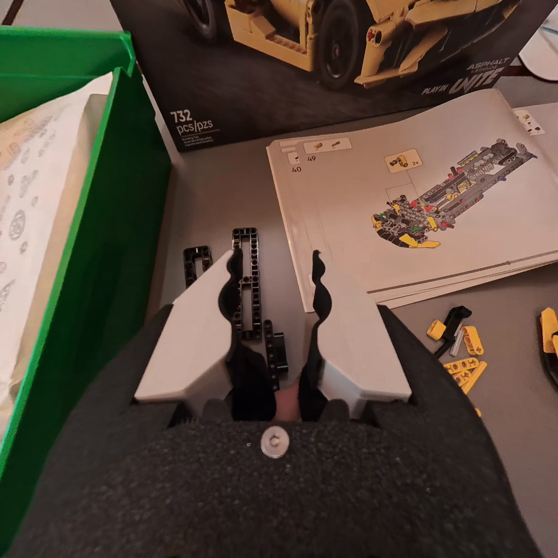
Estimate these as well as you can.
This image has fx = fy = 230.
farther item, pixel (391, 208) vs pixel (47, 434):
pixel (391, 208)
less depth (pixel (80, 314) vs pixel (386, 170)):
pixel (80, 314)
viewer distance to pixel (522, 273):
22.3 cm
